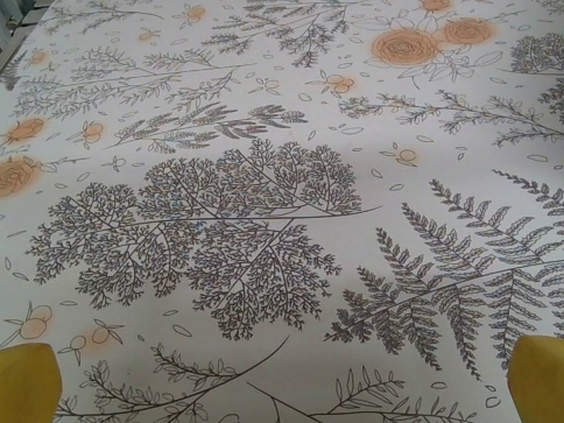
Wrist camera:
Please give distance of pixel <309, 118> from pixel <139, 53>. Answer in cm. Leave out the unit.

14.2

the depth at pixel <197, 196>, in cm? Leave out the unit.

22.1

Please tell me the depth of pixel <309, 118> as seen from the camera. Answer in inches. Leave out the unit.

9.7

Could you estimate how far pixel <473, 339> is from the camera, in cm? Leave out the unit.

16.4

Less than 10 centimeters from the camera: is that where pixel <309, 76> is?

no

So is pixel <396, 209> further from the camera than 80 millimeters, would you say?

yes

